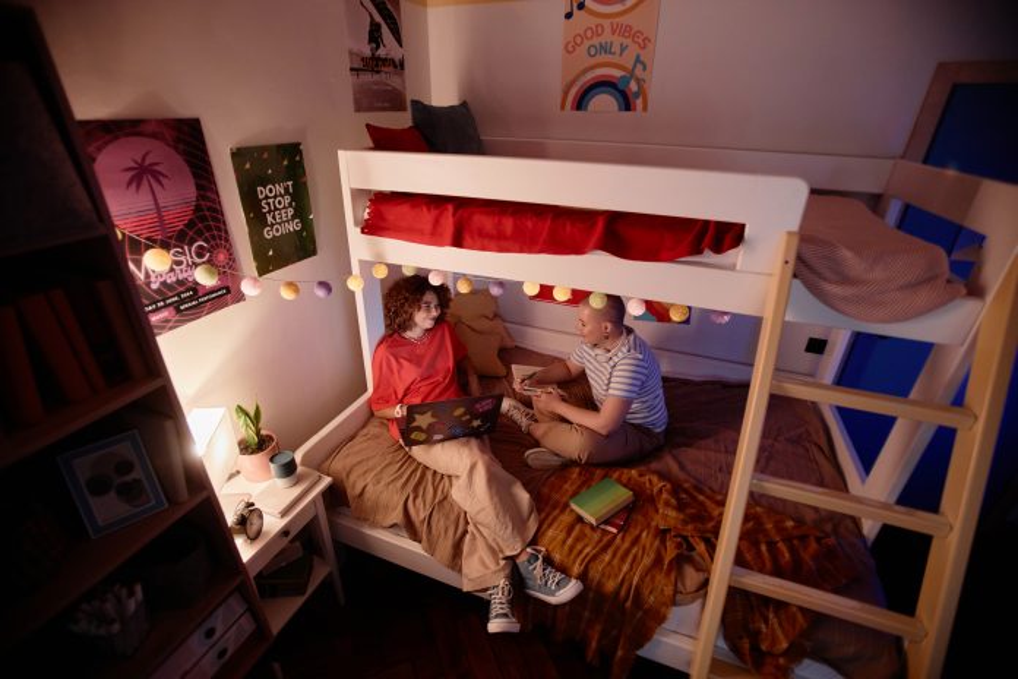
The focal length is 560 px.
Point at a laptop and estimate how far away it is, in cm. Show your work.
Position in the image: (449, 419)
Endpoints: (400, 429), (500, 409)
Size in the image = √((500 - 400)² + (429 - 409)²) = 102 px
Physical size ≈ 35.3 cm
Depth = focal length · physical size / size in the image = 560 · 35.3 / 102 = 193.8 cm
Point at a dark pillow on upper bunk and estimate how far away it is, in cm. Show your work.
Position in the image: (446, 128)
Endpoints: (410, 107), (483, 147)
Size in the image = √((483 - 410)² + (147 - 107)²) = 83 px
Physical size ≈ 35.2 cm
Depth = focal length · physical size / size in the image = 560 · 35.2 / 83 = 237.5 cm
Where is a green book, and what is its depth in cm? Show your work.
Position in the image: (601, 501)
Endpoints: (577, 509), (631, 490)
Size in the image = √((631 - 577)² + (509 - 490)²) = 57 px
Physical size ≈ 19.1 cm
Depth = focal length · physical size / size in the image = 560 · 19.1 / 57 = 187.6 cm
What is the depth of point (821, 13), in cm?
215.3
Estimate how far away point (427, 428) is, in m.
1.910
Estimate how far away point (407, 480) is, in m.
1.961
